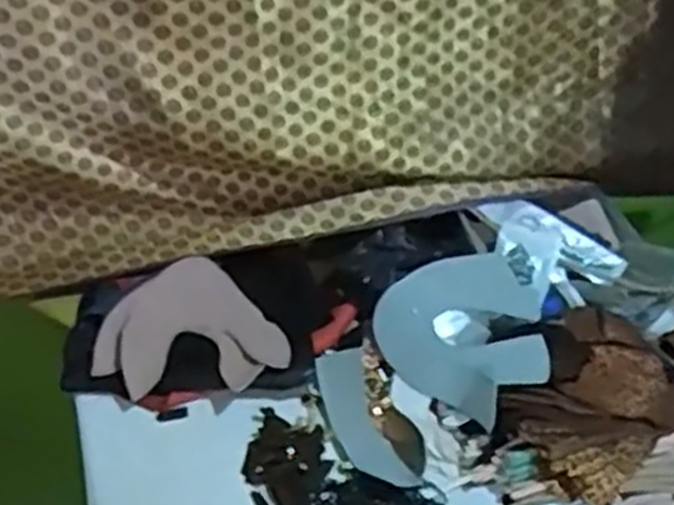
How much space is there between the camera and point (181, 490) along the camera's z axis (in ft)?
2.62

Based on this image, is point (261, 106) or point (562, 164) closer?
point (261, 106)

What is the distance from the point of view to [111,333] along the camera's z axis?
0.89 m

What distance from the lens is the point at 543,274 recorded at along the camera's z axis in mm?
985

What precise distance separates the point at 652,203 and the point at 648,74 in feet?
0.96

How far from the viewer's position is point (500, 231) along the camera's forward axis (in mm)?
1018

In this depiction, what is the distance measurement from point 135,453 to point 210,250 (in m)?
0.25

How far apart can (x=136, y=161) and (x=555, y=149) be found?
488 millimetres

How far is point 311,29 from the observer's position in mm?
905

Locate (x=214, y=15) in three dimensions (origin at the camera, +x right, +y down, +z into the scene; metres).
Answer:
(-0.120, -0.231, 0.866)

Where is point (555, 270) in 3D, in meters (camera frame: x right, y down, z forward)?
(0.241, 0.020, 0.989)

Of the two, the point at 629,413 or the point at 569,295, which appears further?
the point at 569,295

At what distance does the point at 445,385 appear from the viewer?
2.944 ft

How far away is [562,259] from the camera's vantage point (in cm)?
100.2

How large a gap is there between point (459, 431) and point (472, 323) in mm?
118

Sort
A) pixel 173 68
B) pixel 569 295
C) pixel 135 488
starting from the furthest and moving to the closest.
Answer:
pixel 569 295, pixel 173 68, pixel 135 488

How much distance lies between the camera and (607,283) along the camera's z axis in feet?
3.28

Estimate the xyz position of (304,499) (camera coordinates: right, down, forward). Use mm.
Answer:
(-29, 223, 804)

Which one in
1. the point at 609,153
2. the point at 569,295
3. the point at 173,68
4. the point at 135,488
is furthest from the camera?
the point at 609,153

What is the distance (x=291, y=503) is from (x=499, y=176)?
0.47 m

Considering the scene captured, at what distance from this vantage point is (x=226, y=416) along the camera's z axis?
2.831ft

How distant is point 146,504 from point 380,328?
289 mm

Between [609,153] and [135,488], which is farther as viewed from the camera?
[609,153]
